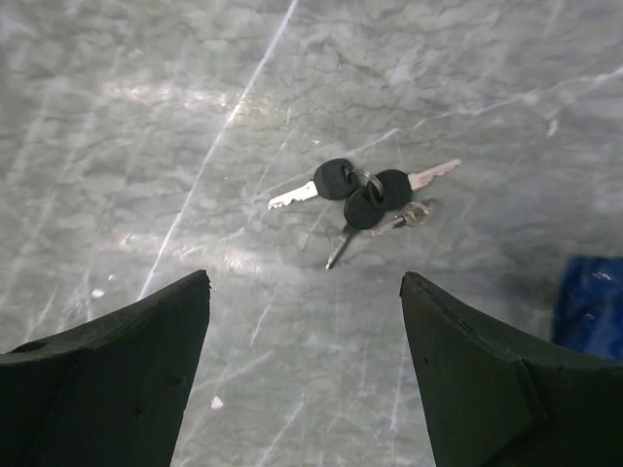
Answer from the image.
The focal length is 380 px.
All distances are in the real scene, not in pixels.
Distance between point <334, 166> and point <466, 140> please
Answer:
7.5 centimeters.
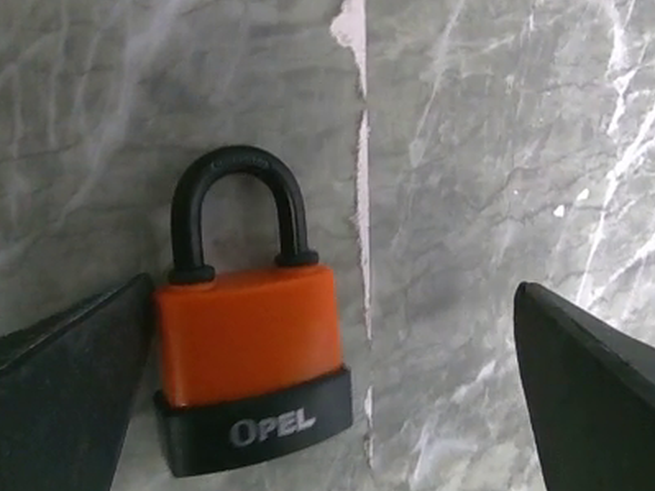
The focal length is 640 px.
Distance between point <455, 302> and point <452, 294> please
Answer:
0.3 centimeters.
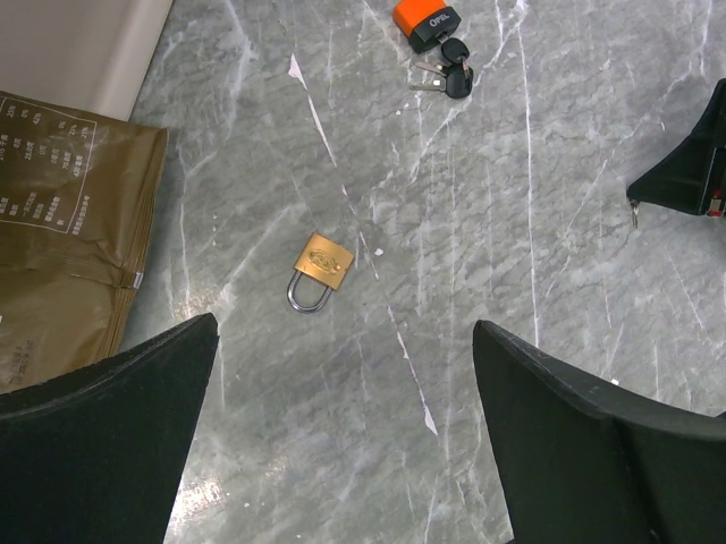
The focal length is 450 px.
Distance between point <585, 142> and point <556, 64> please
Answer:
8.0 centimeters.
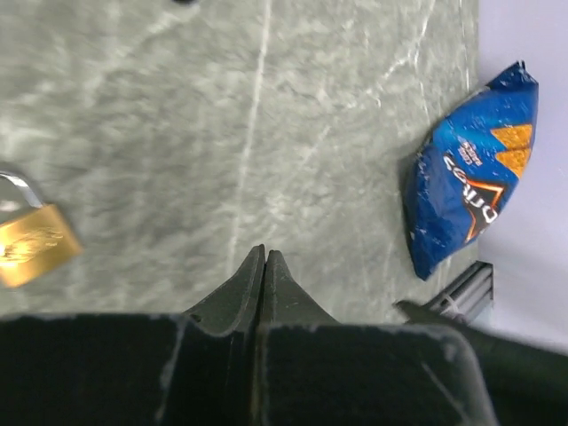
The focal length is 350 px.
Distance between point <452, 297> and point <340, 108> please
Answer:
38.2 centimeters.
